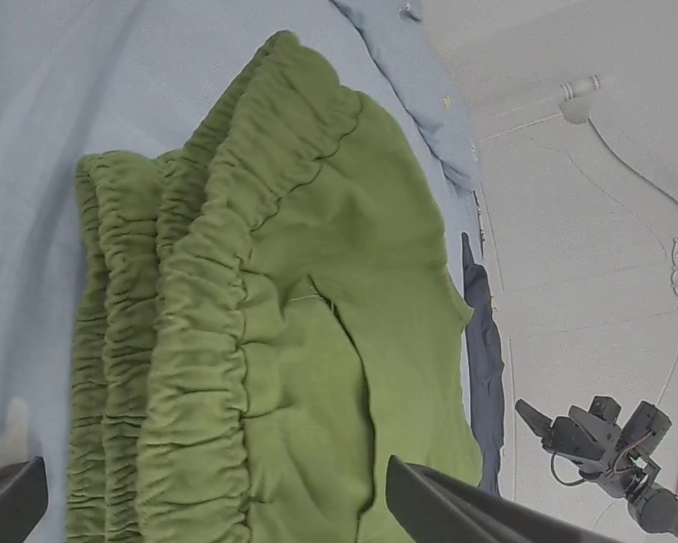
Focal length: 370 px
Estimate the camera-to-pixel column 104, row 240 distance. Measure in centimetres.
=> 8.1cm
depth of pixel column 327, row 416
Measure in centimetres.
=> 12.1cm
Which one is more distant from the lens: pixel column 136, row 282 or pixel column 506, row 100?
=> pixel column 506, row 100
